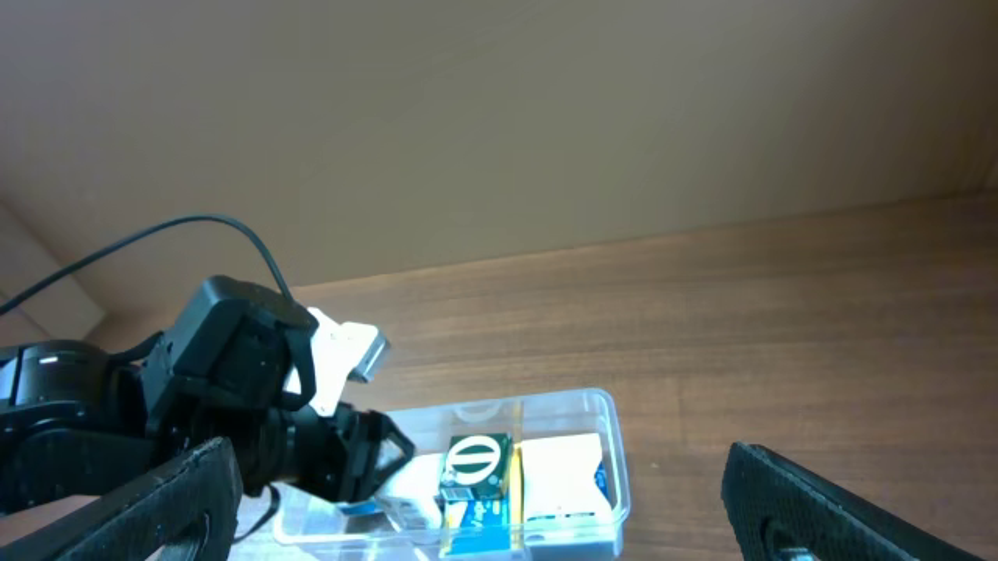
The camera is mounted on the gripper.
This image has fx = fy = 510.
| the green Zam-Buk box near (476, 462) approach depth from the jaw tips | 11.9 in |
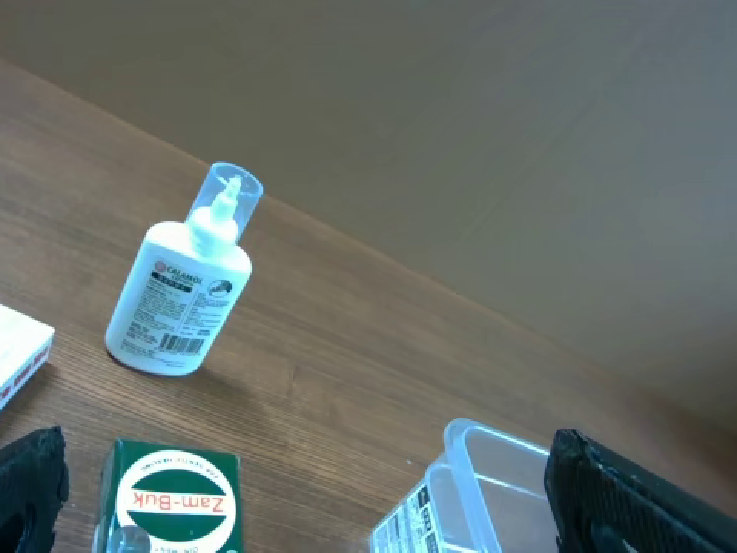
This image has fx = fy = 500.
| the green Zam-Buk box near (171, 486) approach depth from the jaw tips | 3.8 in |
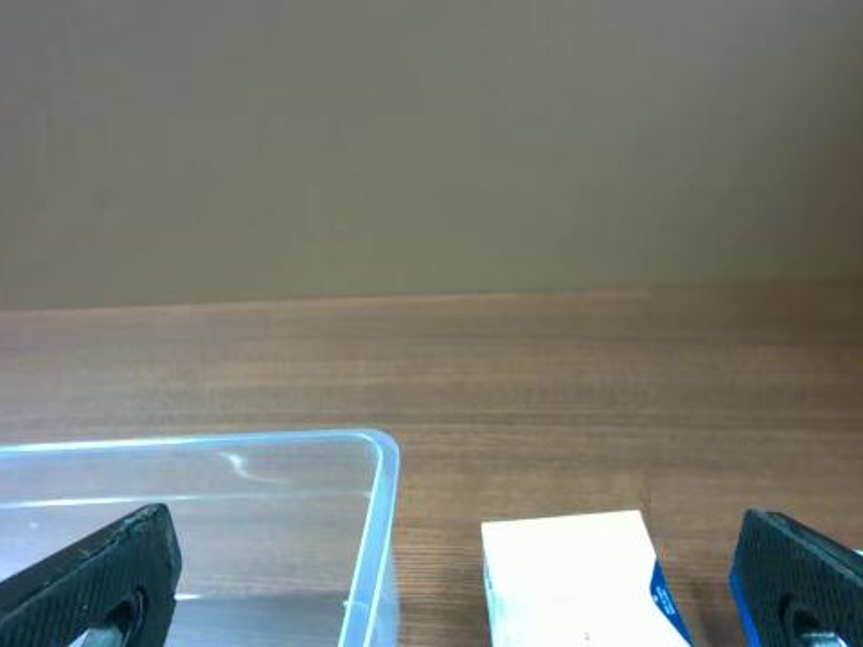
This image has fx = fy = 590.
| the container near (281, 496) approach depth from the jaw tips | 5.8 in |
